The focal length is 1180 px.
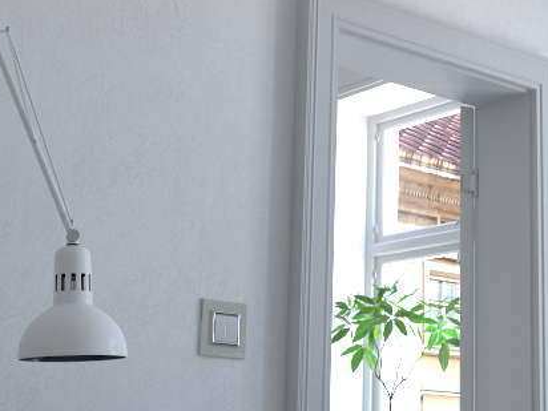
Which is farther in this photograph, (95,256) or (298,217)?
(298,217)

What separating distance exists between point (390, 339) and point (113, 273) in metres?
3.13

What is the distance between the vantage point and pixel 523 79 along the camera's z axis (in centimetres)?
340

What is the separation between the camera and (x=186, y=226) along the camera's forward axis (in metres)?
2.69

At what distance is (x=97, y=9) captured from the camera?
104 inches

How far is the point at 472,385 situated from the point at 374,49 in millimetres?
1043

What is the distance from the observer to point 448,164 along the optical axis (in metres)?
5.38

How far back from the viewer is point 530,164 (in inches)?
134

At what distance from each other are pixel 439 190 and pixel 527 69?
2011 mm

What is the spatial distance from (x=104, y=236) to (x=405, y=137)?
3.27 metres

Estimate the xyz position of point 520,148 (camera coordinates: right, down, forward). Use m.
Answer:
(0.72, -0.17, 3.43)

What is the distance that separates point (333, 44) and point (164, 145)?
56cm

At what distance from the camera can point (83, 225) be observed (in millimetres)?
2529

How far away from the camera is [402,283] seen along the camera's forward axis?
217 inches

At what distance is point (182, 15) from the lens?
2768 millimetres

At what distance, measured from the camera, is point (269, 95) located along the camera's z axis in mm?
2885

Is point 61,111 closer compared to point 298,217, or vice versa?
point 61,111

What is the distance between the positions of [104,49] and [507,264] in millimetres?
1408

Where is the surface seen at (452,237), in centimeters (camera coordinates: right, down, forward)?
(79, 14, 521)

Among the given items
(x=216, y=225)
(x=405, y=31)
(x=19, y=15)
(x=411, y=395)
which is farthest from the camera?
(x=411, y=395)

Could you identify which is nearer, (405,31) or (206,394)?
(206,394)

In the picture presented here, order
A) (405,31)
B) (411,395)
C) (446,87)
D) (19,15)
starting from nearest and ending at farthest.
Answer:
(19,15), (405,31), (446,87), (411,395)

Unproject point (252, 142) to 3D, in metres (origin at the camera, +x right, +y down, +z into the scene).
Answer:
(-0.05, -0.15, 2.83)
